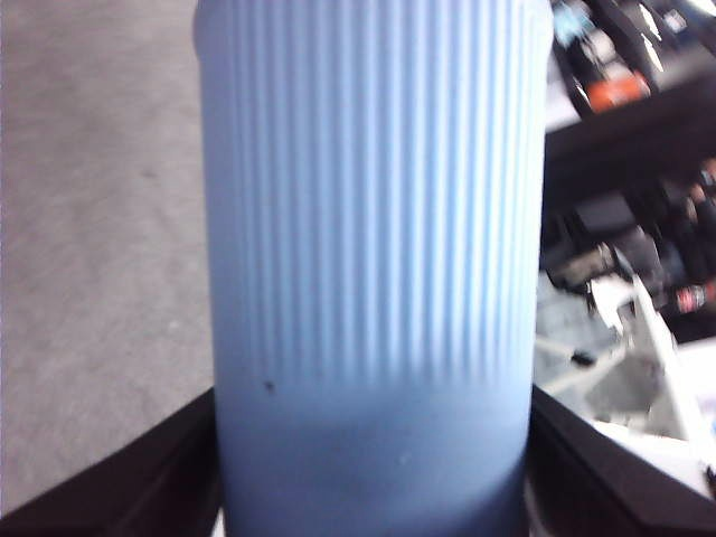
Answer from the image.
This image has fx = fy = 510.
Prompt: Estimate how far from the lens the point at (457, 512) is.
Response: 3.2 inches.

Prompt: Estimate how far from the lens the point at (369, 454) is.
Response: 3.1 inches.

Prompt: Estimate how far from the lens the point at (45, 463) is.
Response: 8.1 inches.

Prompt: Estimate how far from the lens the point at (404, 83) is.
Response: 2.8 inches.

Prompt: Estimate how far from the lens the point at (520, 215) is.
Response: 3.2 inches.

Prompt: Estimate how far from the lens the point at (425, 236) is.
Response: 2.9 inches.

